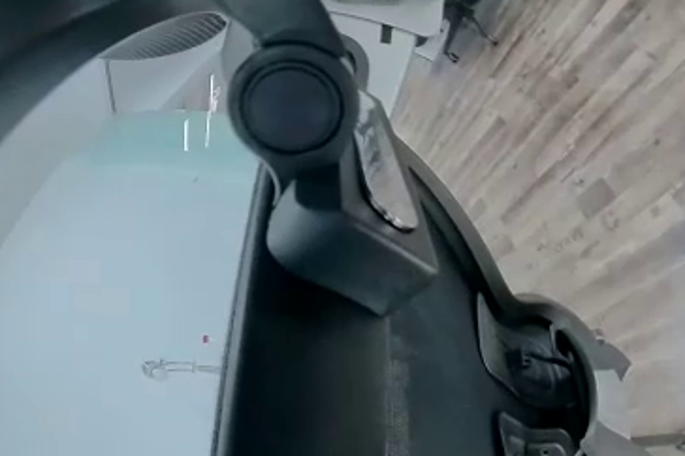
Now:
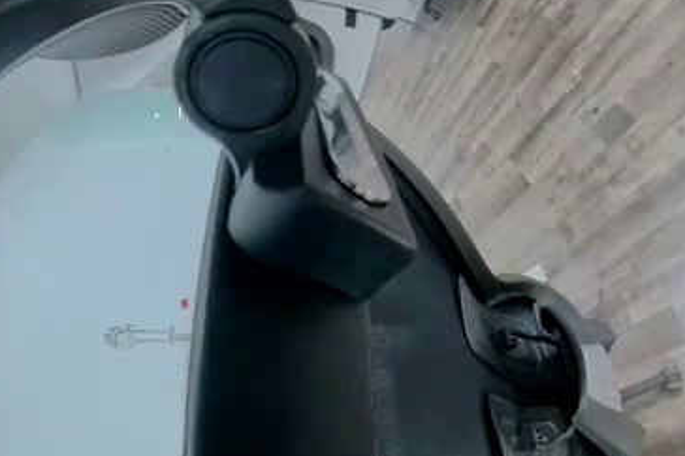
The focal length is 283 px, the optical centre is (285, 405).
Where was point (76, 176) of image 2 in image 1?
[128, 202]
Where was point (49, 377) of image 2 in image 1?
[92, 386]
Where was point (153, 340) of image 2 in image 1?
[181, 369]
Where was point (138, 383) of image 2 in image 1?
[165, 403]
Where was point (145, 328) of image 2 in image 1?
[176, 359]
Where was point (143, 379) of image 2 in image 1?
[170, 401]
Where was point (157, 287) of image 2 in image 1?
[189, 324]
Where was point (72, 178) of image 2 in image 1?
[125, 203]
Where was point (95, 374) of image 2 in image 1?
[131, 390]
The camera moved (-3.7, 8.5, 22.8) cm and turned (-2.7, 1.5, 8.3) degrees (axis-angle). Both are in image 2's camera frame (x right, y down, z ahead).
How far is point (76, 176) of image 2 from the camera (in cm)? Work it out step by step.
In image 1: (128, 202)
Lens distortion: too large to triangulate
Depth by eye ≈ 106.1 cm
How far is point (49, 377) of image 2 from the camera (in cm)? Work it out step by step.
In image 1: (92, 386)
Lens distortion: too large to triangulate
Depth by eye ≈ 80.9 cm
